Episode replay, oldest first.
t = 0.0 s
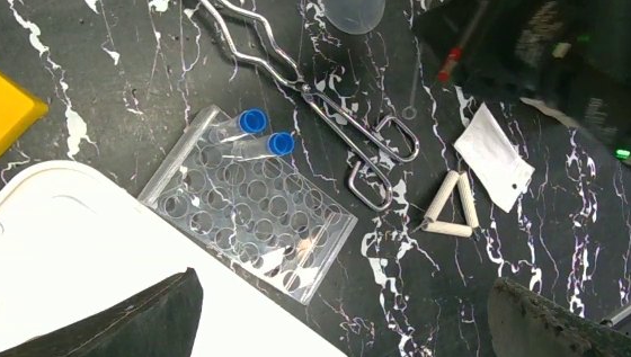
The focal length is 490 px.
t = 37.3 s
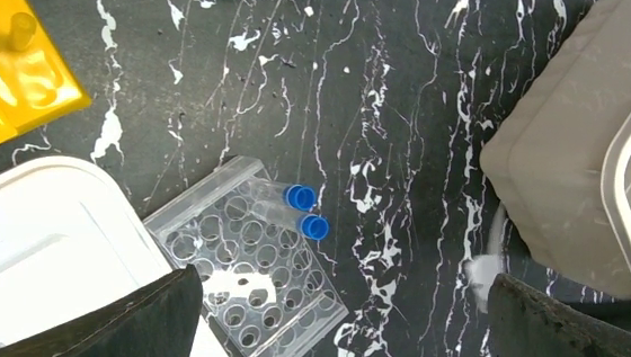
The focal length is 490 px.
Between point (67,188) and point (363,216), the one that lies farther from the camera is point (363,216).
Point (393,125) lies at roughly 0.392 m from the camera.
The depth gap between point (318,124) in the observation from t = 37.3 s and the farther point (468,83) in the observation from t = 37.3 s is 0.074 m.
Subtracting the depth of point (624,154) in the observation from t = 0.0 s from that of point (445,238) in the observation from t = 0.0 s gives 0.243 m.
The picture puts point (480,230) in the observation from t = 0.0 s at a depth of 0.467 m.
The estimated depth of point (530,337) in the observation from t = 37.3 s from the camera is 0.108 m.
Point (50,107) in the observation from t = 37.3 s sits 0.258 m from the camera.
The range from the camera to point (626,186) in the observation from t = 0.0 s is 0.579 m.
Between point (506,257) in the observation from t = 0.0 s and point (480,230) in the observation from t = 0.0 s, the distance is 0.048 m.
